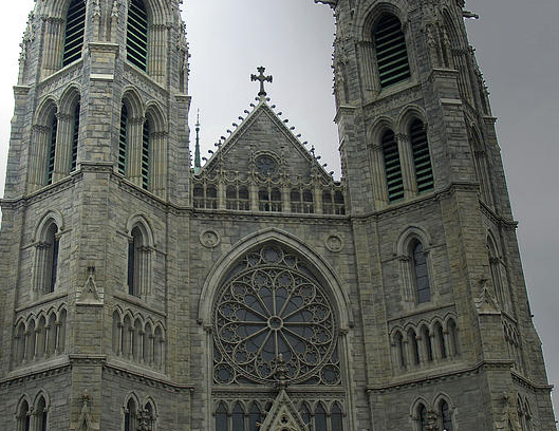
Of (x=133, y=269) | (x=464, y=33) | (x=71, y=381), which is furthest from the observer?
(x=464, y=33)

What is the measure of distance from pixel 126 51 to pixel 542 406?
22.8 metres

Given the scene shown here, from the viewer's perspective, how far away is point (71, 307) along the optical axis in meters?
28.6

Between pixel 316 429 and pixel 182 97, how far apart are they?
50.8 feet

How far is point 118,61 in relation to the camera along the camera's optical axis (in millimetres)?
34343

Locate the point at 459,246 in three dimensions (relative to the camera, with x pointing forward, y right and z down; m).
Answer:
(32.58, 7.11, 1.23)

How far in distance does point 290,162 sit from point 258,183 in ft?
8.69

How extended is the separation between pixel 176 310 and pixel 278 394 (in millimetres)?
5117

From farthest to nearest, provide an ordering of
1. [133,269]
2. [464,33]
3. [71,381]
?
1. [464,33]
2. [133,269]
3. [71,381]

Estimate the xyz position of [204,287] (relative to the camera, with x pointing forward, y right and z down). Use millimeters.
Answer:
(33213, -3033, 2925)

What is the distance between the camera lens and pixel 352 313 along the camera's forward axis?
34034 millimetres

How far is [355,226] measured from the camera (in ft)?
116

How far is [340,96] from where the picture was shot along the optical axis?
128ft

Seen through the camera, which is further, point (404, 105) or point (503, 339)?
point (404, 105)

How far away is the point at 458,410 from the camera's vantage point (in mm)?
30301

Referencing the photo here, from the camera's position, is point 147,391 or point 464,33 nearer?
point 147,391

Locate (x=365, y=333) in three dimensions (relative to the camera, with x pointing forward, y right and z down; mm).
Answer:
(33415, 3476, 4783)

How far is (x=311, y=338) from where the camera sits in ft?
111

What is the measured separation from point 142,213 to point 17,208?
16.8 feet

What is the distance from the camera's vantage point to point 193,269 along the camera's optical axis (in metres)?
33.6

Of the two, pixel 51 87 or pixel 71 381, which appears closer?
pixel 71 381

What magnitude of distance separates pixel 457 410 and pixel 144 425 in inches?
448

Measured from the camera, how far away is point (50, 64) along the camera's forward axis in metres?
36.0
